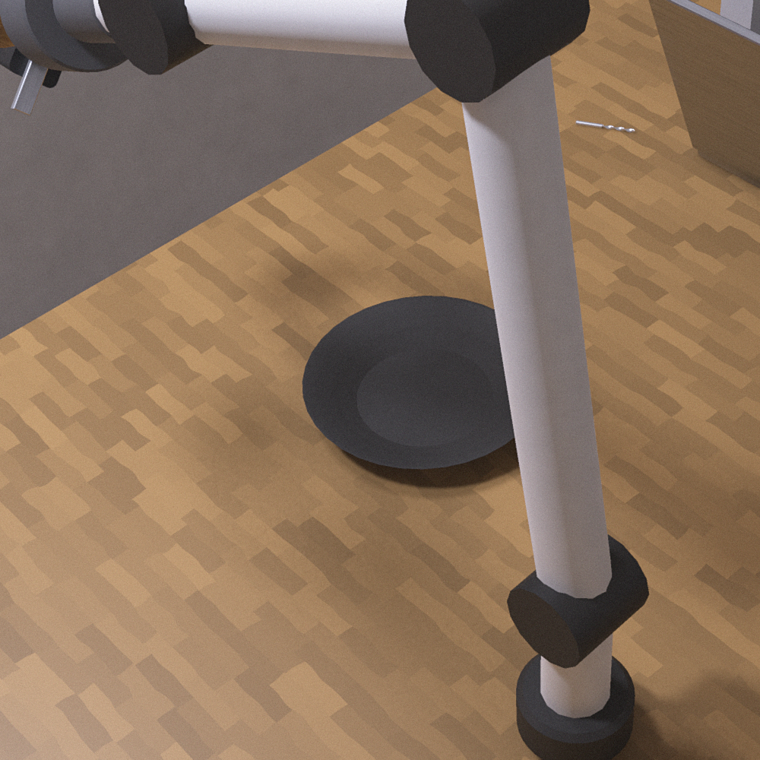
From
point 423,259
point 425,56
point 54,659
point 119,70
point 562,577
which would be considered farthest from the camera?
point 119,70

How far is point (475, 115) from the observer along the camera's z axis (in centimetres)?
73.0

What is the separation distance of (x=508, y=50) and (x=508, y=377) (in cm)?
19.3

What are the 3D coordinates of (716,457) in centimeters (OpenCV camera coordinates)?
(23.1, 5.3, 116.4)

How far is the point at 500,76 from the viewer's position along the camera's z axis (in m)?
0.694

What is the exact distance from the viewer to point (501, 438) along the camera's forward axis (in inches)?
45.75

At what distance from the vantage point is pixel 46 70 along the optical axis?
98.0 centimetres

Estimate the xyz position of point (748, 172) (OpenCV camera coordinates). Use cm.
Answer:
(29.4, -16.6, 135.4)

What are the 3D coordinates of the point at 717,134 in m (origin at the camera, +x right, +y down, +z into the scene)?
(0.266, -0.194, 1.340)

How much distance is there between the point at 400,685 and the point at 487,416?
231 millimetres

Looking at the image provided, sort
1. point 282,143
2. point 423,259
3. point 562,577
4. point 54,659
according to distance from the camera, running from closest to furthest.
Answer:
point 562,577
point 54,659
point 423,259
point 282,143

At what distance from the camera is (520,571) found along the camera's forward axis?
1.106 metres

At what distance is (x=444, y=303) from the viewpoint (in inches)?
49.65

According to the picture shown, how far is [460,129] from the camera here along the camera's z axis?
4.737ft

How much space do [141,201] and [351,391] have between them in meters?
0.580

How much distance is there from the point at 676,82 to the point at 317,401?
388 mm

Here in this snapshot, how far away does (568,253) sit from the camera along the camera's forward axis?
0.780 metres

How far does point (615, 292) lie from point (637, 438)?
0.495ft

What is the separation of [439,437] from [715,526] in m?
0.200

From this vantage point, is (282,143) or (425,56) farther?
(282,143)

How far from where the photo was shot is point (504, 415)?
119.1 centimetres

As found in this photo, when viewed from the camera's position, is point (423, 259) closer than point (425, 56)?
No
